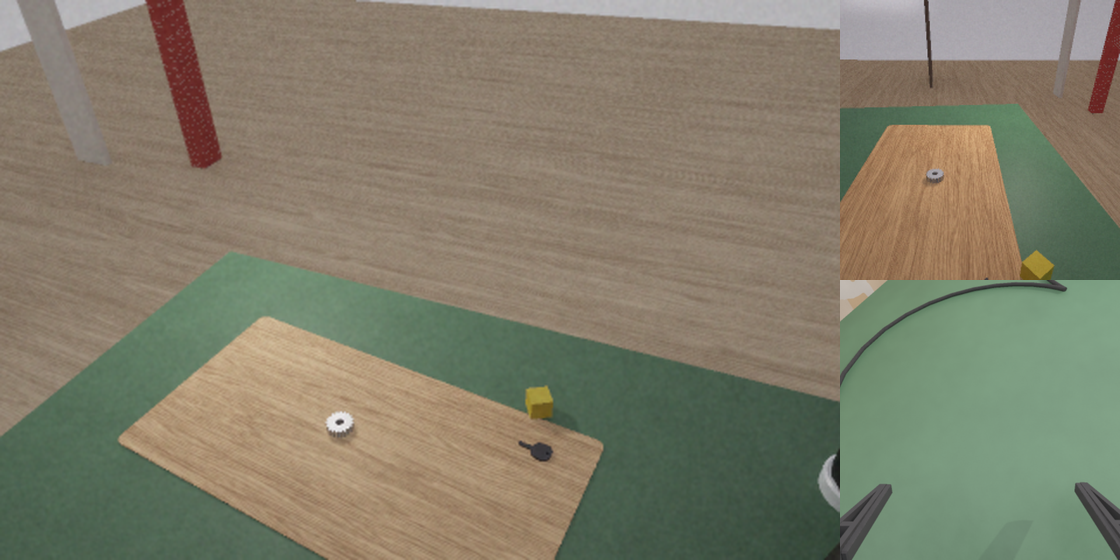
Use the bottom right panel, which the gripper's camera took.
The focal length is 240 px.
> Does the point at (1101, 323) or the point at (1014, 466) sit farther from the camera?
The point at (1101, 323).
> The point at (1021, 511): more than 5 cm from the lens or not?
Yes.
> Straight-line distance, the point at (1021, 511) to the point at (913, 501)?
~6.0 cm.
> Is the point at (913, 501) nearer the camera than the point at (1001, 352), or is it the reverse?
The point at (913, 501).
